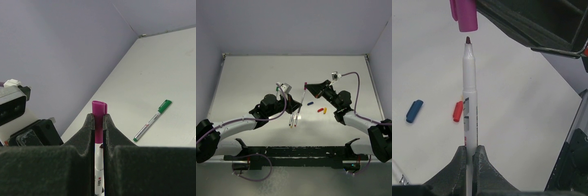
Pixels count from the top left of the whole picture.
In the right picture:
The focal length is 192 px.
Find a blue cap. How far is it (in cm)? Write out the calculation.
Position in the image: (414, 111)
Endpoints: (407, 122), (419, 99)
Span in the image = √((419 - 407)² + (122 - 99)²) = 26 px
Actual span ≈ 4.3 cm
Depth = focal length · actual span / span in the image = 192 · 4.3 / 26 = 31.8 cm
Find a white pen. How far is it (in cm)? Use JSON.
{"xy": [470, 96], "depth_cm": 12.7}
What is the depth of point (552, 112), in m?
0.507
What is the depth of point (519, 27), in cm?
11.7
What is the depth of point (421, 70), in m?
0.353
